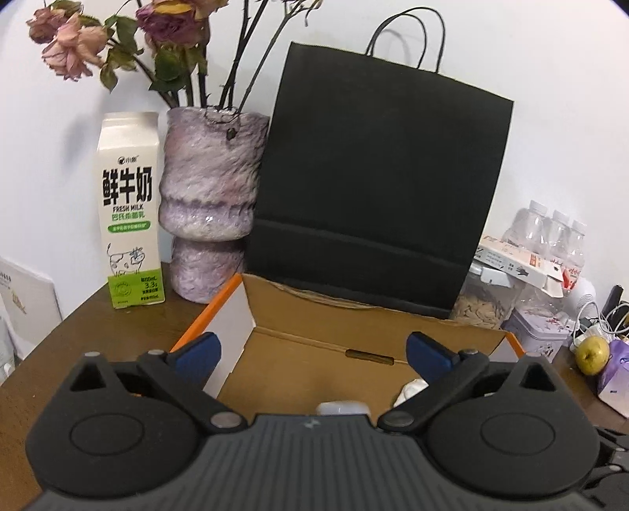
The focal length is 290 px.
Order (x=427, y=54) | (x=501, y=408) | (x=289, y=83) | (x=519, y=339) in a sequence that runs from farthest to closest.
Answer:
(x=519, y=339), (x=427, y=54), (x=289, y=83), (x=501, y=408)

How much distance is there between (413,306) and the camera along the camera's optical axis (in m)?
0.33

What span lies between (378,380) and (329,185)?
21.2 cm

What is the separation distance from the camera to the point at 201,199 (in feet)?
0.94

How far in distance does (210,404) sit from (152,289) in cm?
31.3

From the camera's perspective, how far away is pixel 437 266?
0.31 metres

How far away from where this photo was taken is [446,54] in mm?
304

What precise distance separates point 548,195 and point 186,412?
54.5 centimetres

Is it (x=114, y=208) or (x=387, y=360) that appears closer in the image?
(x=114, y=208)

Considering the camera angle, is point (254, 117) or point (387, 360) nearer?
point (254, 117)

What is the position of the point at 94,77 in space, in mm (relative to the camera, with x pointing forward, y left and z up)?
(336, 393, 333)

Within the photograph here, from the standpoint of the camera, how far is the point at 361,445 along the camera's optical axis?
0.166 ft

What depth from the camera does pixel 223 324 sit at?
0.26 meters

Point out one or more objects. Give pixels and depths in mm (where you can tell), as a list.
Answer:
- green apple [592,354]
- black paper bag [374,189]: 289 mm
- milk carton [132,220]: 278 mm

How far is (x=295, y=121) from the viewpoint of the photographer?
0.27 meters

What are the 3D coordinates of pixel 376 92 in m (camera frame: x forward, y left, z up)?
(0.253, -0.064, 0.170)

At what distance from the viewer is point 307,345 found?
324mm

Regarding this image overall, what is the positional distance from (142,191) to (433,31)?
43.4 cm
